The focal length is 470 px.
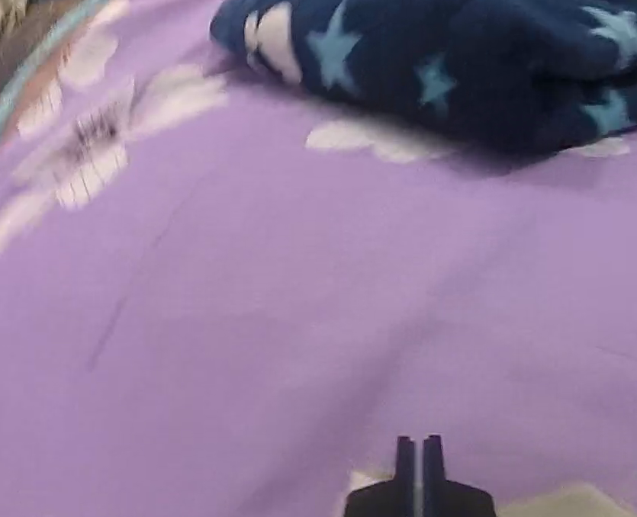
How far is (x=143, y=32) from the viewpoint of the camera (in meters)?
0.507

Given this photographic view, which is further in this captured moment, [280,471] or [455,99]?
[455,99]

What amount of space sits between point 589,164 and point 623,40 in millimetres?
89

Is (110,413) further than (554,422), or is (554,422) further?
(110,413)

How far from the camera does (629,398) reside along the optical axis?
0.370 feet

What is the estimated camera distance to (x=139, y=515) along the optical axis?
0.142m

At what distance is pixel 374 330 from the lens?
0.157 meters

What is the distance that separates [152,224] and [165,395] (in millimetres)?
101

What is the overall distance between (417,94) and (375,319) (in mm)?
113

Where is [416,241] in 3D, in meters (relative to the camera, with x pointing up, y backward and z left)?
(0.007, -0.173, -0.036)

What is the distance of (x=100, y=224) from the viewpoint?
0.257 metres

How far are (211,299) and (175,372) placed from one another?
0.034 metres

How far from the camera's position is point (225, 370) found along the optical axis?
0.548 feet

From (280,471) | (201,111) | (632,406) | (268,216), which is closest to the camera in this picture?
(632,406)

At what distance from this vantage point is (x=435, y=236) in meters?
0.171

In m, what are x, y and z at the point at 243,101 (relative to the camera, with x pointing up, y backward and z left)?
(0.118, -0.339, 0.059)

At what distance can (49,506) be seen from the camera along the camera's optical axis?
6.11 inches

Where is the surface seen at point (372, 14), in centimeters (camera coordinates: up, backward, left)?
(13.1, -22.7, -2.3)

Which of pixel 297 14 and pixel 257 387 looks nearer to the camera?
pixel 257 387

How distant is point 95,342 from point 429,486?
166 mm

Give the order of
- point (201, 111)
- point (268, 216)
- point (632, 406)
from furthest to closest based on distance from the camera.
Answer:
point (201, 111) → point (268, 216) → point (632, 406)

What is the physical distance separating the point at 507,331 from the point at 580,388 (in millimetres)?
30

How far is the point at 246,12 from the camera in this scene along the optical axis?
0.354 meters
